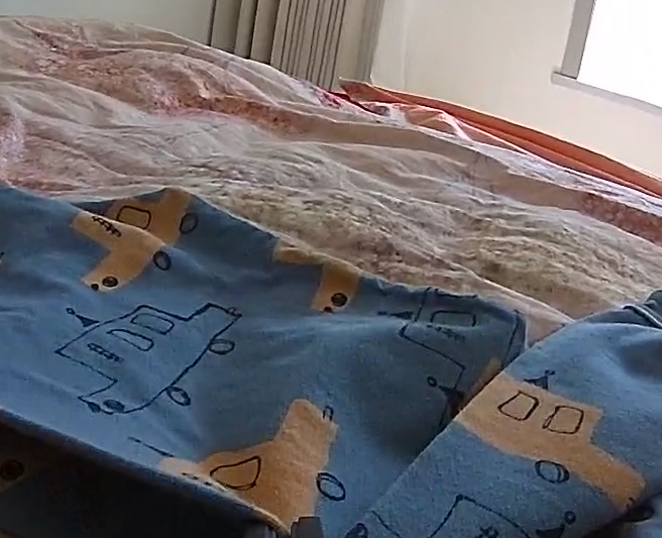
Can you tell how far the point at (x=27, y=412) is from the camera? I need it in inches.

Depth: 7.4 inches.

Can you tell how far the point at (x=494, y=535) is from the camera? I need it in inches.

Depth: 7.2 inches.

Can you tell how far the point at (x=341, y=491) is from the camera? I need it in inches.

Depth: 7.9 inches.

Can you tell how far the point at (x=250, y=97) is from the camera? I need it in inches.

Depth: 27.9 inches.

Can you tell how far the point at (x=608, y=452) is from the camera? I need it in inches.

Depth: 8.4 inches.

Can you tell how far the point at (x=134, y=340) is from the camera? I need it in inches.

Depth: 10.2 inches.

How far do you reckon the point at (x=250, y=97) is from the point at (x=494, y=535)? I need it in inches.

Estimated: 23.1 inches.

